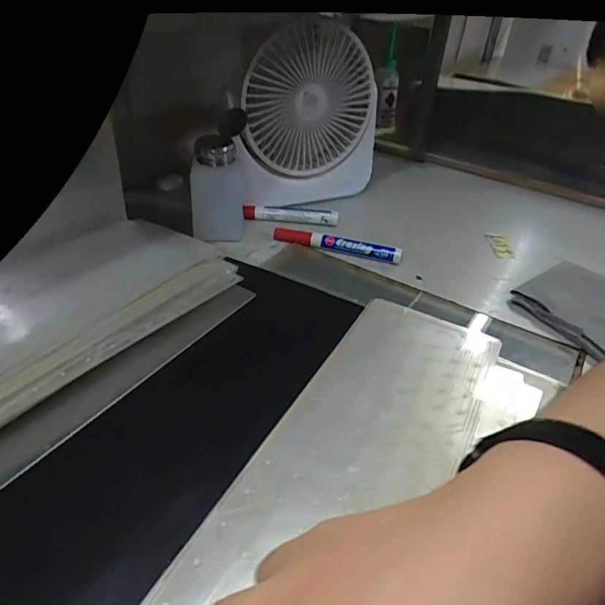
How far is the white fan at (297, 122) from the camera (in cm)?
55.4
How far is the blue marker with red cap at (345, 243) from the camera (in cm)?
51.0
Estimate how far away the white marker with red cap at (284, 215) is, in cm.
55.8
